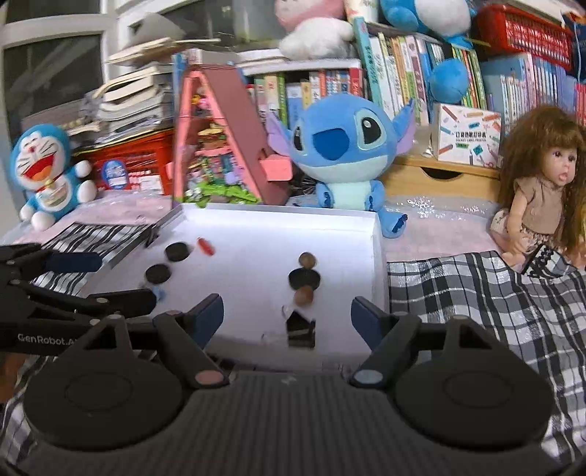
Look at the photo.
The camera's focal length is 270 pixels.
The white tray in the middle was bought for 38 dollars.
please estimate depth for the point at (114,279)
0.269 m.
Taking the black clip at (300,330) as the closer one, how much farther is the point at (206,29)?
0.420 m.
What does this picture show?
It shows a shallow white tray of small dark items on a patterned cloth, surrounded by plush toys, books and a doll, with a black gripper in the foreground.
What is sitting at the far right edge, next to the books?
It's a doll with long, curly brown hair.
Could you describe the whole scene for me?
A cluttered tabletop covered with black-and-white patterned cloths holds a white tray with several small dark objects in it. Behind it are plush toys, rows of books, a stack of papers and red baskets. A black robotic gripper reaches in from the bottom and left.
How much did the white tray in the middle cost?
38 dollars
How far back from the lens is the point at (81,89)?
0.544 m.
